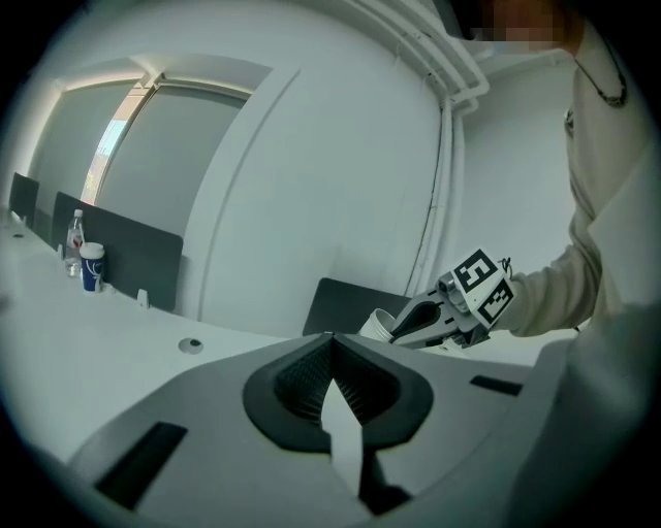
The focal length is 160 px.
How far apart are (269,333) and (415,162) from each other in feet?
3.980

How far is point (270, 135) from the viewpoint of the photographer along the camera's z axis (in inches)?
18.56

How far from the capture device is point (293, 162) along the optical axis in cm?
52.8

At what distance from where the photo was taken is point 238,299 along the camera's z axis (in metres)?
0.517

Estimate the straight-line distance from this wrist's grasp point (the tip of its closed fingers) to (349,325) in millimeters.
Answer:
523

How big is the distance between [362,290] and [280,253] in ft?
1.106

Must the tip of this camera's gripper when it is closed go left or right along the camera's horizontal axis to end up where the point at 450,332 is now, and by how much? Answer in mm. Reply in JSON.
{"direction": "right", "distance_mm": 154}

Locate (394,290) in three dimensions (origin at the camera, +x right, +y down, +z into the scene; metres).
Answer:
(0.351, 0.169, 0.846)

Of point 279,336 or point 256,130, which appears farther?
point 279,336

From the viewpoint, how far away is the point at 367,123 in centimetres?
62.8

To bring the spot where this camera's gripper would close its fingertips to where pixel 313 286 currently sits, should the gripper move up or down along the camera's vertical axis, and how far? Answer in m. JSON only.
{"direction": "down", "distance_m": 0.052}

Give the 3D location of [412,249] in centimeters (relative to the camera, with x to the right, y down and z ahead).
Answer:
(47.8, -6.9, 86.8)

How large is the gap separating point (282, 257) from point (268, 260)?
5.4cm

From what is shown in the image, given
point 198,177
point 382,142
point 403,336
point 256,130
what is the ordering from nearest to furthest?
point 403,336, point 256,130, point 198,177, point 382,142

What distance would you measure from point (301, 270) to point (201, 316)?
1.383ft

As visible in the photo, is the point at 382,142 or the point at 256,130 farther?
the point at 382,142

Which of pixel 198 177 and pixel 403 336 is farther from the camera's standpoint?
pixel 198 177

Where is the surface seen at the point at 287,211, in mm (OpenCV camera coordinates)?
(-164, -180, 549)

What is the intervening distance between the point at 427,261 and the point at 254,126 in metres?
1.041

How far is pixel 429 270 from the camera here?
0.827 m

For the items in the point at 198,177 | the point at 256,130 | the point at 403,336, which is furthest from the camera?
the point at 198,177

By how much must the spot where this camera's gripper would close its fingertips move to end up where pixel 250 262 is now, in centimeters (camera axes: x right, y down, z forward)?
(-30.0, -4.7, 41.0)

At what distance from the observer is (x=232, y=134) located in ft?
1.300

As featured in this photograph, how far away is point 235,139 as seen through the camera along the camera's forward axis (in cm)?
40.6

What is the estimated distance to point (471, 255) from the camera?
182 mm

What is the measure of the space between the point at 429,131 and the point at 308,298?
139.9 cm

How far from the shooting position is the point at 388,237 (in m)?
0.773
